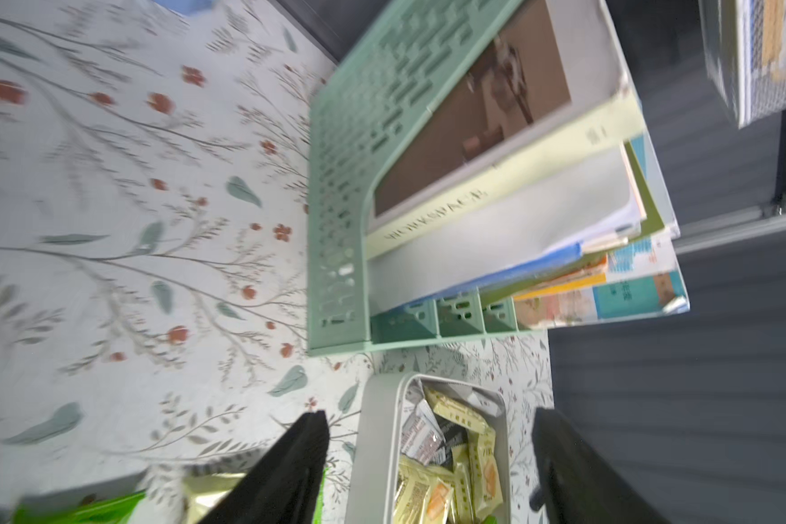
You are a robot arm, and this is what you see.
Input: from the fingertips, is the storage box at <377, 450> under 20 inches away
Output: Yes
